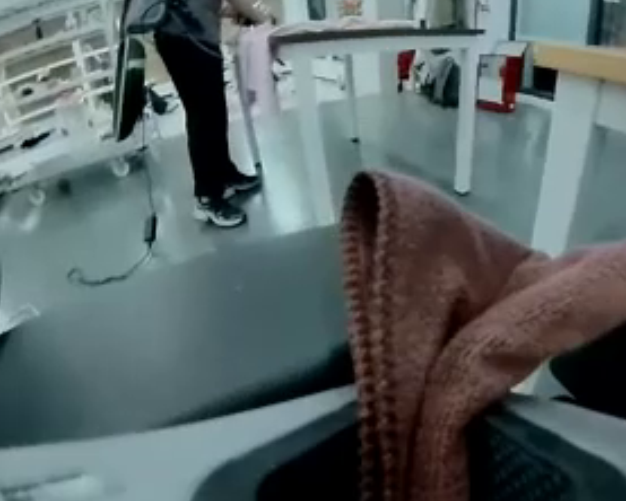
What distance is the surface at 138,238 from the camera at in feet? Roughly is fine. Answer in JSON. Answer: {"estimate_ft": 5}
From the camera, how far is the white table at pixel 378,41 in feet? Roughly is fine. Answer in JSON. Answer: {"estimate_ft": 3}
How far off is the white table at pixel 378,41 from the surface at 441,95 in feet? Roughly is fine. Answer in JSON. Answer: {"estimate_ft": 7}
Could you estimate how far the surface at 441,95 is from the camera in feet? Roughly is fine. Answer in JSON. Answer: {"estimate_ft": 9}
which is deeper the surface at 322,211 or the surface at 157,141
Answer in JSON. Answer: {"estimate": "surface at 157,141"}
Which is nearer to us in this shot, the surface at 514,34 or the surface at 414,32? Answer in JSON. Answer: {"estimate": "surface at 414,32"}
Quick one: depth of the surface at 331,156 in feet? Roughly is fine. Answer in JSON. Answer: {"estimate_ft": 7}
